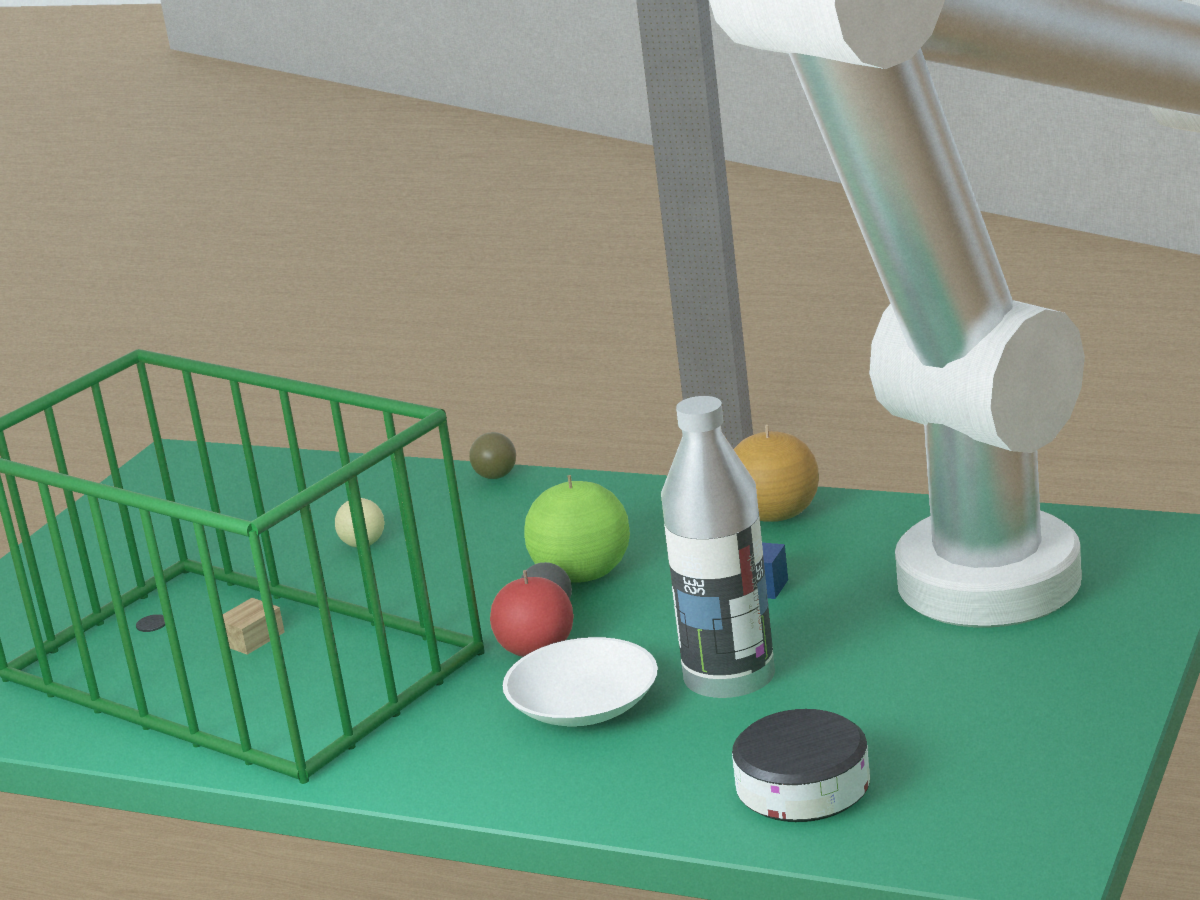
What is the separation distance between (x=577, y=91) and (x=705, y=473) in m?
3.861

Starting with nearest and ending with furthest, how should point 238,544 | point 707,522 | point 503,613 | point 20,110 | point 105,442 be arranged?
point 707,522
point 503,613
point 105,442
point 238,544
point 20,110

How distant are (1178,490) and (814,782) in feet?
6.654

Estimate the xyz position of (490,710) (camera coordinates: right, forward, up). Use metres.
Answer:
(-0.076, 1.590, -0.181)

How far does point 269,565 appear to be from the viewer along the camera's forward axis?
69.77 inches

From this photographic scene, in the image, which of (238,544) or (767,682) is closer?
(767,682)

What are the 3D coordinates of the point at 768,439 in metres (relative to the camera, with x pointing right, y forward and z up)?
(0.131, 1.779, 0.008)

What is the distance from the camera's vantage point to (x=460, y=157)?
5242 millimetres

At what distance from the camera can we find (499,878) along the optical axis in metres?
2.626

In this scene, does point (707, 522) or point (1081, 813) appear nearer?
point (1081, 813)

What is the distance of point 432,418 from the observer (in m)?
1.576

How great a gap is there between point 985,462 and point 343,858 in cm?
134.3

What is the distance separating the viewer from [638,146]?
5.152 metres

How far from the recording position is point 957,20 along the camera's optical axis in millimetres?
1439

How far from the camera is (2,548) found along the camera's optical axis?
3.610m

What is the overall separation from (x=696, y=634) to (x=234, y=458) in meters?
0.640

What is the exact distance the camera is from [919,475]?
344.8 cm
